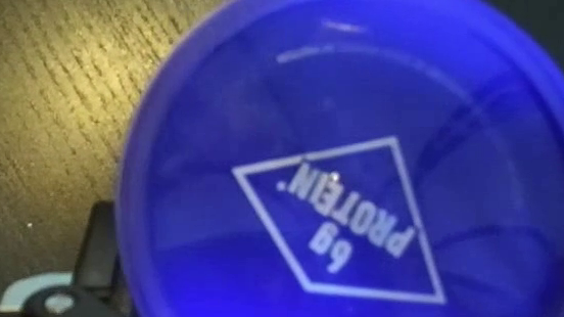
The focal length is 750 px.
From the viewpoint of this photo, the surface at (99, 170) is 0.246m away.
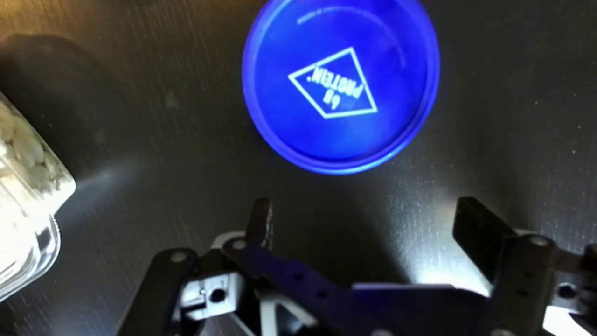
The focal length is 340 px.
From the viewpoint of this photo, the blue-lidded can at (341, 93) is 0.153m away.
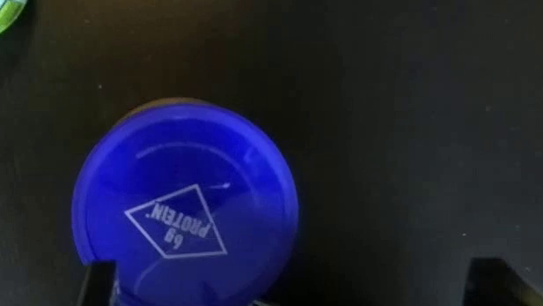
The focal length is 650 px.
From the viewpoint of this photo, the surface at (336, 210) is 0.323m away.
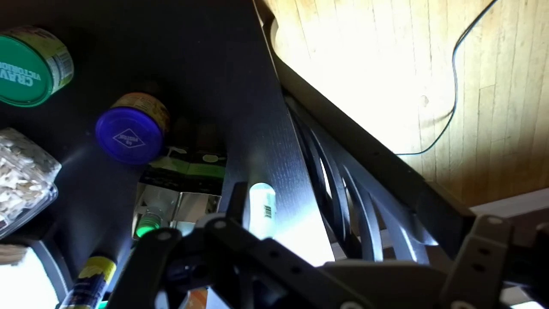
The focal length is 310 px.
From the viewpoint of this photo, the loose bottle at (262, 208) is 0.574m away.
